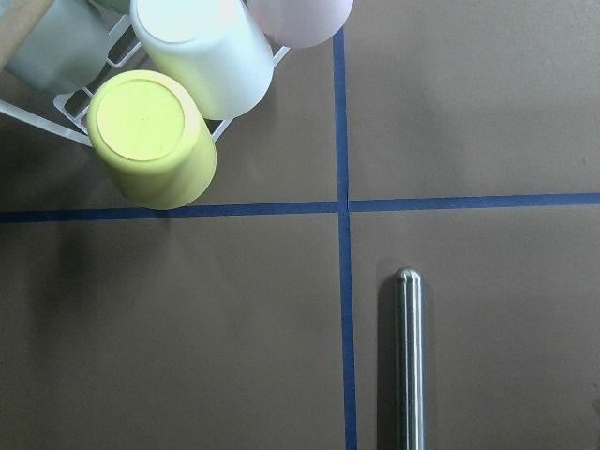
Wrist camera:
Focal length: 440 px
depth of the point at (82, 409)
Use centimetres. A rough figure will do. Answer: 38 centimetres
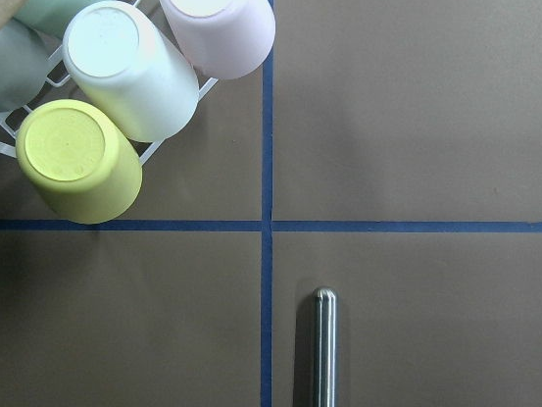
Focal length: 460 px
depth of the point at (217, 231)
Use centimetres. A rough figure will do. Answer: 41 centimetres
